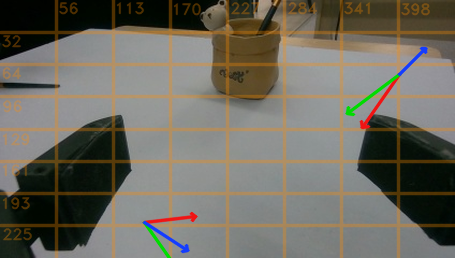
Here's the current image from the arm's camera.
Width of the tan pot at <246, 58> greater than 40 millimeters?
yes
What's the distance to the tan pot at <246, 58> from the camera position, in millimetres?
I'd say 252 millimeters.
